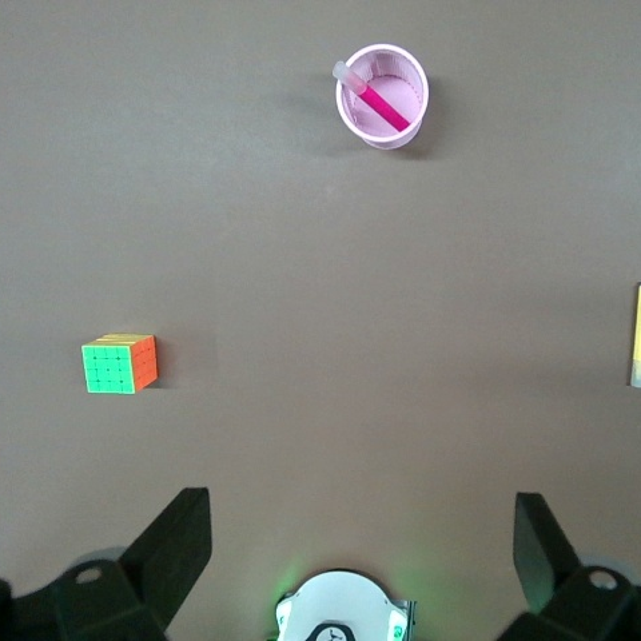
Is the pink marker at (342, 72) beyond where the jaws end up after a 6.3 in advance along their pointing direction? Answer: Yep
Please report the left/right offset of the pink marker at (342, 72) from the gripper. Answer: Close to 1.6 in to the left.
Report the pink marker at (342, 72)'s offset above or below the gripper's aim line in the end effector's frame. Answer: Shift 10.7 in up.
